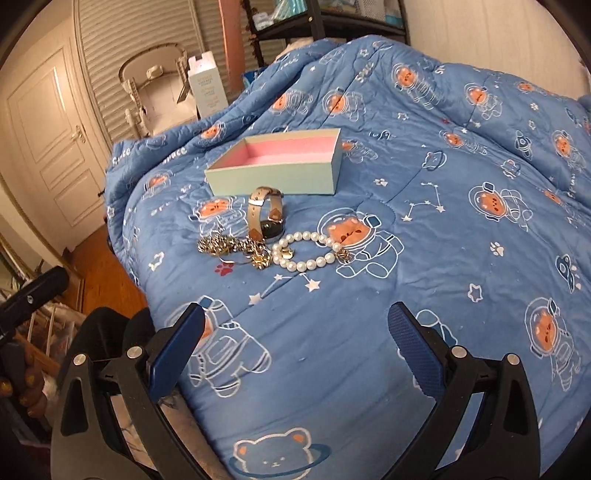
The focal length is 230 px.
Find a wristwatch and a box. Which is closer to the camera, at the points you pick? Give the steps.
Wristwatch: pixel (267, 229), depth ≈ 26.3 cm
Box: pixel (206, 84), depth ≈ 64.3 cm
Comparison: 26.3 < 64.3
Closer to the camera: wristwatch
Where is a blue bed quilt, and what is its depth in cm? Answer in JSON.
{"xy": [460, 204], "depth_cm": 24.6}
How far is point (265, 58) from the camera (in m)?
1.481
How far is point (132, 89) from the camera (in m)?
0.923
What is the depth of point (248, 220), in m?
0.240
